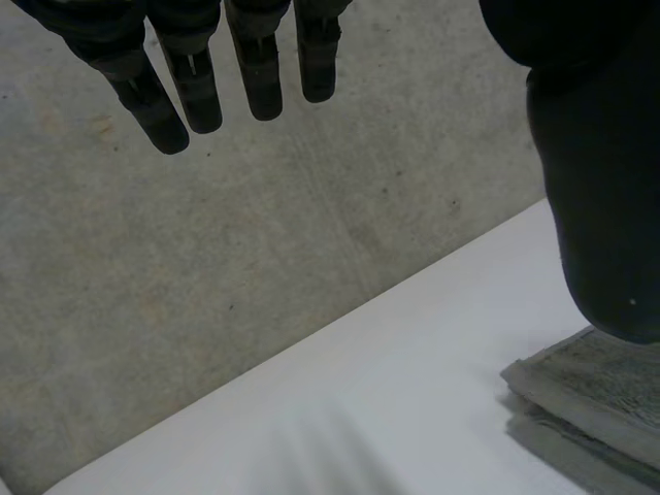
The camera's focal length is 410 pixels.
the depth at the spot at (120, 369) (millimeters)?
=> About 572 millimeters
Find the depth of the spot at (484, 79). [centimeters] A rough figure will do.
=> About 73 centimeters
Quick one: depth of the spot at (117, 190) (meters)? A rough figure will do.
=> About 0.56 meters
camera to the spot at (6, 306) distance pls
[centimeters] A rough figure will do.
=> About 53 centimeters
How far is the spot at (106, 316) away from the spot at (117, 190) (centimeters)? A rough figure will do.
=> About 18 centimeters
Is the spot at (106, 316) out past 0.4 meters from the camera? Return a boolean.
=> True
